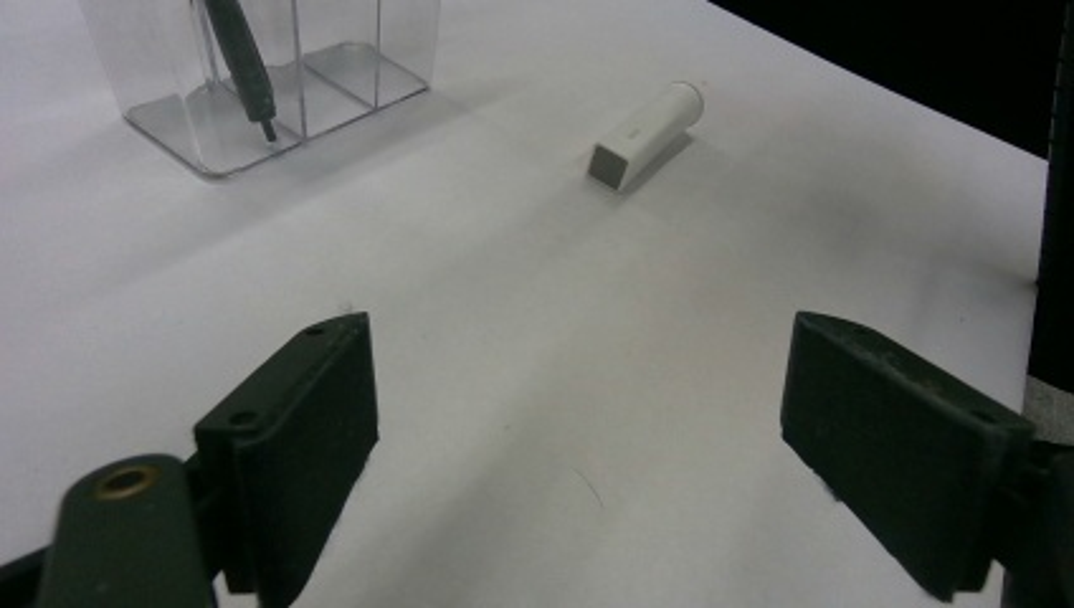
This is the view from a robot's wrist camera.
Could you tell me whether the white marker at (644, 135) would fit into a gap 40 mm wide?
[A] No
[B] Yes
B
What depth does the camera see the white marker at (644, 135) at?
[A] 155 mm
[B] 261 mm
B
